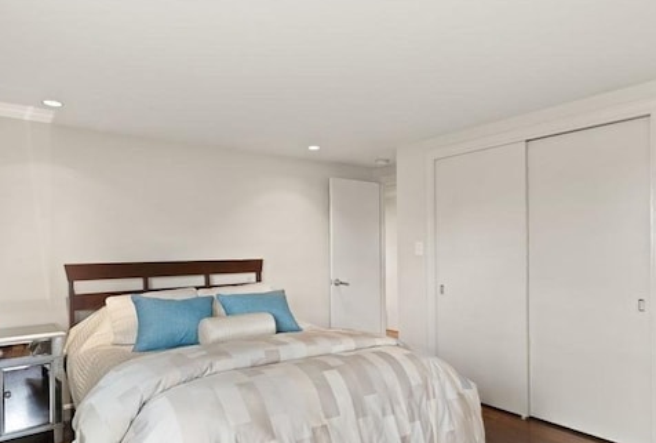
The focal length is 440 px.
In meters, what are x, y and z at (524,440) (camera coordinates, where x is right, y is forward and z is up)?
(1.30, 2.94, -1.46)

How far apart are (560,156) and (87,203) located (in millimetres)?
3579

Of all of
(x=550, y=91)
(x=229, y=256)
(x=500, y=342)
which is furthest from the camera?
(x=229, y=256)

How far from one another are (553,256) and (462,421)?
5.08 feet

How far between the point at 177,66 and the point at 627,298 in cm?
307

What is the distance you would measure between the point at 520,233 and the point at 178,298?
259 cm

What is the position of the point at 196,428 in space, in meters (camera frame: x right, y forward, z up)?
(-0.49, 1.55, -0.77)

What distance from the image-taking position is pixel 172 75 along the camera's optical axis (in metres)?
2.44

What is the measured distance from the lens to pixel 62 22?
6.07 ft

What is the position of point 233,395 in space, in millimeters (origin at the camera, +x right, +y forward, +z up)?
(-386, 1722, -707)

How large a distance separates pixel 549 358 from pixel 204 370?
2.56 metres

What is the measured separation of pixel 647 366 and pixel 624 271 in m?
0.59

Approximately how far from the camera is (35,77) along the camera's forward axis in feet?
7.98

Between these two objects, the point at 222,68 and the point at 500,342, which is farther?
the point at 500,342

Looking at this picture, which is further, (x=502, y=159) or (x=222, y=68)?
(x=502, y=159)

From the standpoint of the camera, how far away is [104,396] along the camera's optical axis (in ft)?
5.92

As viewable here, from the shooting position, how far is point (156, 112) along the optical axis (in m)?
3.07

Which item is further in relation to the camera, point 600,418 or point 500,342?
point 500,342

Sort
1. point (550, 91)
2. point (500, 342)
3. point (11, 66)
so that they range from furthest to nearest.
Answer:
point (500, 342), point (550, 91), point (11, 66)

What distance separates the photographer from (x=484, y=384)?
11.8 ft

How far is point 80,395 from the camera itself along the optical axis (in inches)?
97.3

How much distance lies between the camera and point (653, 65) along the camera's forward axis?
2583 mm

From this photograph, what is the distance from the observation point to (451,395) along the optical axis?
2.31 meters
